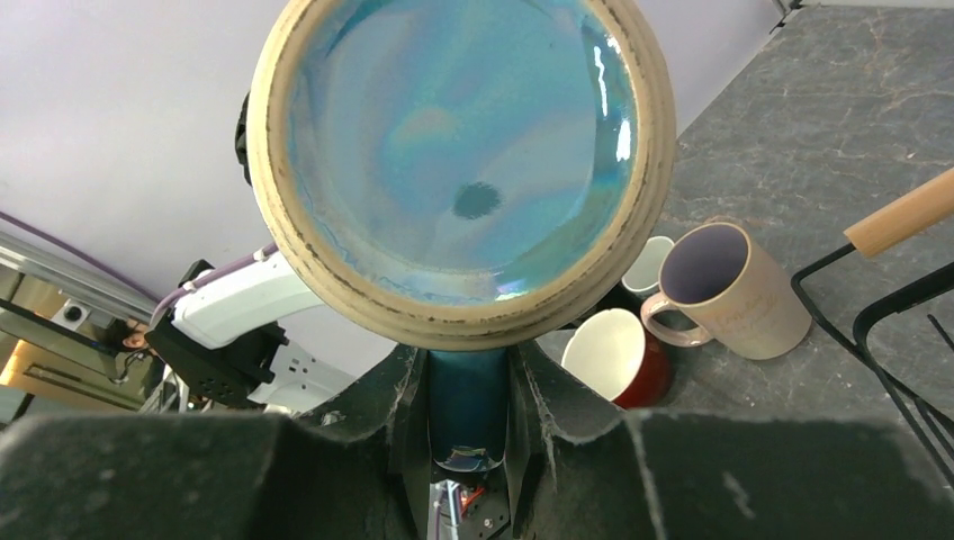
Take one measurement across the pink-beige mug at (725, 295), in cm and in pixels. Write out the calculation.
Real size: about 13.6 cm
Edge pixels: (662, 264), (804, 335)
Apparent size = sqrt((804 - 662)^2 + (335 - 264)^2) = 159 px
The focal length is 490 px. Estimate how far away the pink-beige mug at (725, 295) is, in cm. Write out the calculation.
Distance = focal length * real size / apparent size = 490 * 13.6 / 159 = 41.9 cm
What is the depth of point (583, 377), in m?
0.554
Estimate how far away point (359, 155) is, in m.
0.086
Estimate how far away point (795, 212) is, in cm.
50.9
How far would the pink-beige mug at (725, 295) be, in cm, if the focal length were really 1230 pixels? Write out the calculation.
Distance = focal length * real size / apparent size = 1230 * 13.6 / 159 = 105.2 cm
